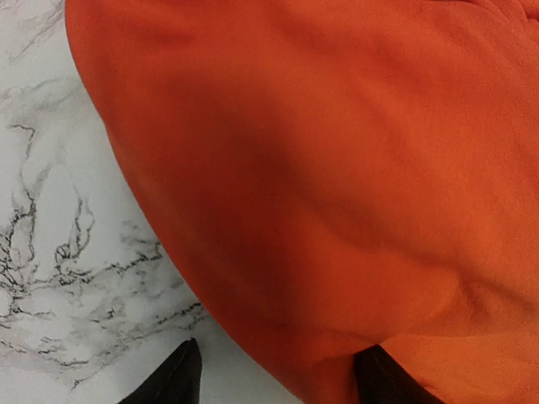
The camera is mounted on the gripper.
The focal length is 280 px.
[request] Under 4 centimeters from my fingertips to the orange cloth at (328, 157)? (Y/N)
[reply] N
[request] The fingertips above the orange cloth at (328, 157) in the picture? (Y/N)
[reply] N
